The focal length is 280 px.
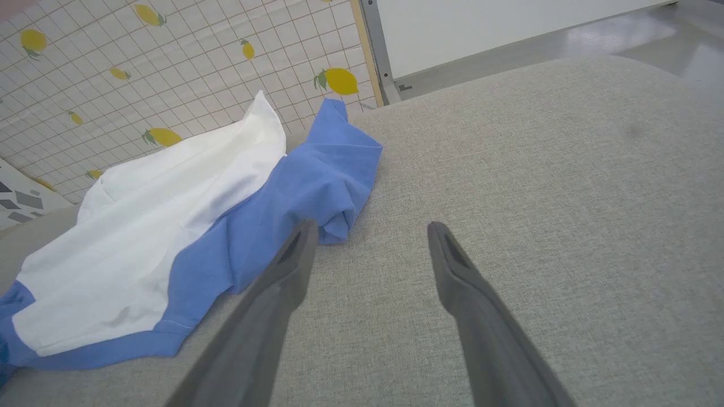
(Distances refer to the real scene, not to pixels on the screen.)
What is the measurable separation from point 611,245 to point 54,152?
1.339 metres

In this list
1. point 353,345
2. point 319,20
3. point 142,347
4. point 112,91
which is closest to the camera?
point 353,345

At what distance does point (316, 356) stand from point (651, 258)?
20.9cm

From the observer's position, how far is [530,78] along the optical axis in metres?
0.311

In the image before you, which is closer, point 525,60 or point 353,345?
point 353,345

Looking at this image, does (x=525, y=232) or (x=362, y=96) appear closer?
(x=525, y=232)

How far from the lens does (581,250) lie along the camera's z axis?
6.77 inches

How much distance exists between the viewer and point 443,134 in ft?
0.911

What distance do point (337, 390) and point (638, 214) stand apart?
0.220m

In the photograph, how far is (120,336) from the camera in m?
0.207

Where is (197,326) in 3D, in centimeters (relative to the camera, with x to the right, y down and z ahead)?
(-12.2, 9.2, 20.5)

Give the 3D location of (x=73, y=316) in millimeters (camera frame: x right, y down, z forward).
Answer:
(-238, 94, 219)

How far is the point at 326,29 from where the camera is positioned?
66.4cm

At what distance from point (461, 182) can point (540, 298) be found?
0.332ft

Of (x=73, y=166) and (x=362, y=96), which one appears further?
(x=73, y=166)

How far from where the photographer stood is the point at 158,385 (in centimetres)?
18.2

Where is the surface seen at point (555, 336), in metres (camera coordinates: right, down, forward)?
(0.103, 0.072, 0.147)

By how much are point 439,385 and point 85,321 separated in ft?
0.897

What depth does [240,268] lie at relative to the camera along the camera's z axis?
21.8 cm

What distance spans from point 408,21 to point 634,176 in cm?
80.3

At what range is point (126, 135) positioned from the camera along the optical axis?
2.728 feet

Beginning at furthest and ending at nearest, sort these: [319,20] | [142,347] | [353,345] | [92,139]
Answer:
[92,139], [319,20], [142,347], [353,345]

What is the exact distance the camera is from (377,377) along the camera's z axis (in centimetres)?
15.6
